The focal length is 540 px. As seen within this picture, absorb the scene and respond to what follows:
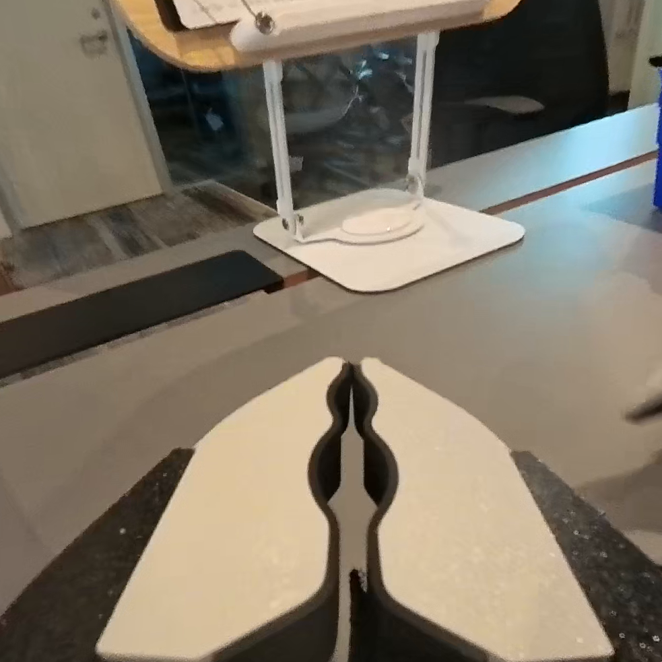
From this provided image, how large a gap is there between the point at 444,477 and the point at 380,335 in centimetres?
26.0

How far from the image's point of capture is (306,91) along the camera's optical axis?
3.41 metres

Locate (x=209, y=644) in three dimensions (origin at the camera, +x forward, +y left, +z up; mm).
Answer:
(61, 14, -38)

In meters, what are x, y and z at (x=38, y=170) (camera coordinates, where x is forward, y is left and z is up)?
(3.434, 1.718, 0.899)

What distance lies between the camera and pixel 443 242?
0.46 metres

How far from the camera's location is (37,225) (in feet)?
11.66

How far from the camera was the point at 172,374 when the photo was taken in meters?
0.34

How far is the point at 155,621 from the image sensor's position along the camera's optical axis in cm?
6.4

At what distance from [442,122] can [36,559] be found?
42.20 inches

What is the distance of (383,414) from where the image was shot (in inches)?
4.09

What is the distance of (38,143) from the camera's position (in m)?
3.40

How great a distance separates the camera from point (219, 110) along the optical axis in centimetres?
393.4

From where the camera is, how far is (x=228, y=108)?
3961 mm

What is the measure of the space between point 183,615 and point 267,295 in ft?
1.22

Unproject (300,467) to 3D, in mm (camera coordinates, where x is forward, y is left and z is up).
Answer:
(90, 5, -24)
